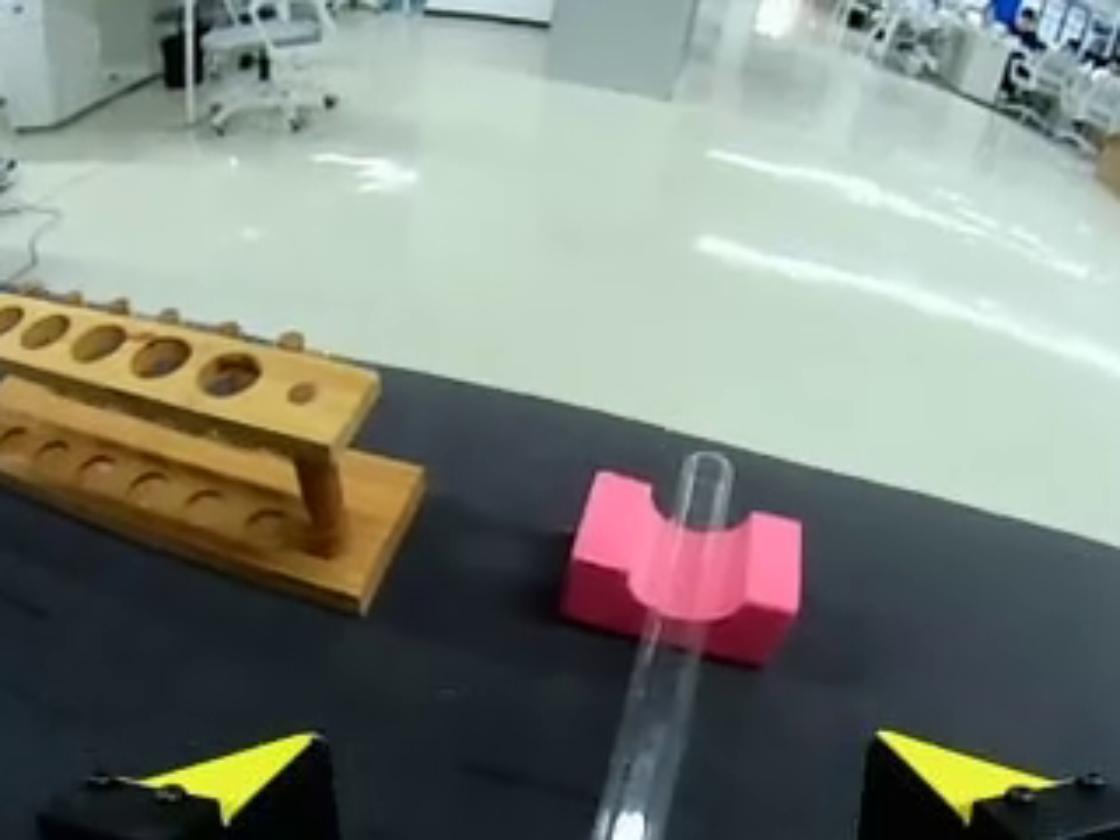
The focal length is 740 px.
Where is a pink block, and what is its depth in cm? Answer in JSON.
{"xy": [740, 600], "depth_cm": 24.4}
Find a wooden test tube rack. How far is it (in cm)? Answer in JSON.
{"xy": [271, 477], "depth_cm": 27.1}
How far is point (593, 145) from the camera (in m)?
2.825
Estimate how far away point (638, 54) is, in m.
3.269
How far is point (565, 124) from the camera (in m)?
2.979
